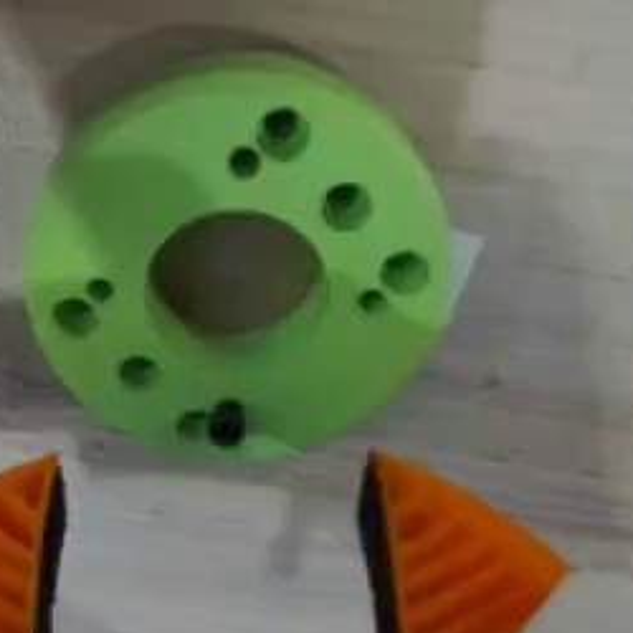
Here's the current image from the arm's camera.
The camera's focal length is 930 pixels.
The image puts the green disc @ (249, 137) at a depth of 172 millimeters.
The width of the green disc @ (249, 137) is 86 millimeters.
